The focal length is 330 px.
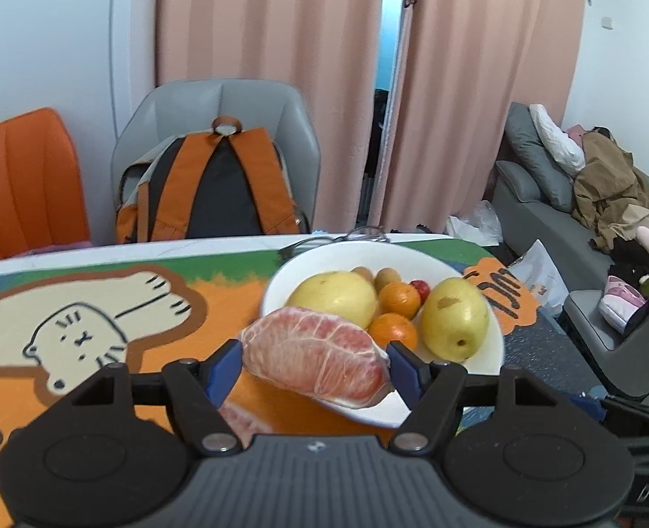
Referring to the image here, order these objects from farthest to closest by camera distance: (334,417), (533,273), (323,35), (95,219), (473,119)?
(473,119) → (533,273) → (323,35) → (95,219) → (334,417)

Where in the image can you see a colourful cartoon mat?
[99,318]

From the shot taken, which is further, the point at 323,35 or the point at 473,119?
the point at 473,119

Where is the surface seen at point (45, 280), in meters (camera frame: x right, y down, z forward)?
(-0.337, 0.018, 0.288)

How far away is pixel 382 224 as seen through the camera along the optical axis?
177.1 centimetres

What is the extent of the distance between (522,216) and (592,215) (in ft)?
1.509

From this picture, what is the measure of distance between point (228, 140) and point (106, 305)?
0.448 m

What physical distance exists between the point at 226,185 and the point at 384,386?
0.535 meters

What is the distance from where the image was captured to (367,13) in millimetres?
1098

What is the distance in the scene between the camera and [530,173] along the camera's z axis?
1590mm

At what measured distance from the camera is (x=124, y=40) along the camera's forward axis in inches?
23.56

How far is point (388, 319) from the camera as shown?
249 mm

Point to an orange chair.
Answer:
[19,181]

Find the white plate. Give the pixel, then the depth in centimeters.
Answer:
(490, 357), 23.7 centimeters

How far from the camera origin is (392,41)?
1.240 metres

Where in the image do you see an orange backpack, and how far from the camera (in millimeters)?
(217,186), 575 millimeters

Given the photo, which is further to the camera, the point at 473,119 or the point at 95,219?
the point at 473,119

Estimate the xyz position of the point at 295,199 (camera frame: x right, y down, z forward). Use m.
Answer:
(-0.060, -0.133, 0.663)

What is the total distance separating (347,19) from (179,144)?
102.0 cm

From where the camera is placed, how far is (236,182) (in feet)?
1.921

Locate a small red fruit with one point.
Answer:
[421, 287]

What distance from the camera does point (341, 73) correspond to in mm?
1246
